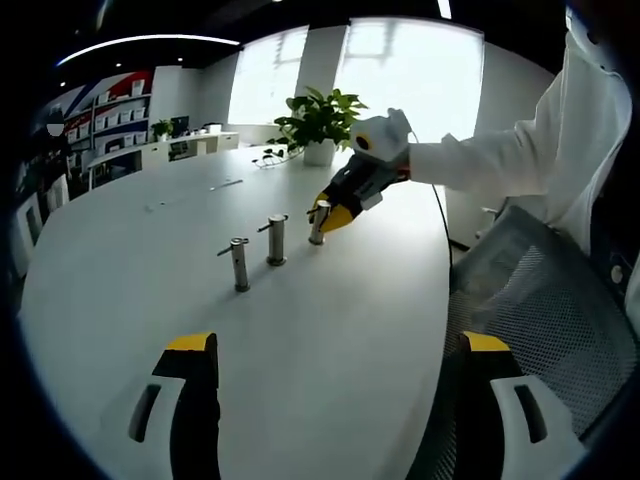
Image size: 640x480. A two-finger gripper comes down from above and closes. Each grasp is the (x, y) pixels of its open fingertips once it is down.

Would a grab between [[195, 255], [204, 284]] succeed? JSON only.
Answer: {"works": false, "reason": "misses"}

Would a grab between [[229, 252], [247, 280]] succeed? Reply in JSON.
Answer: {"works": true}

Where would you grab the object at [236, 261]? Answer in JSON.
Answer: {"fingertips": [[220, 288], [249, 250]]}

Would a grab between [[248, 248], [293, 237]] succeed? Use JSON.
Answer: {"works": true}

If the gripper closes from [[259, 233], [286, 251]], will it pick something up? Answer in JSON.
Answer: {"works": true}

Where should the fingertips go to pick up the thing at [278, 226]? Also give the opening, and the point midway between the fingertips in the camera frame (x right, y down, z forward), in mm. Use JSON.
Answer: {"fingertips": [[259, 240], [288, 243]], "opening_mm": 38, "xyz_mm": [-74, -3, 255]}

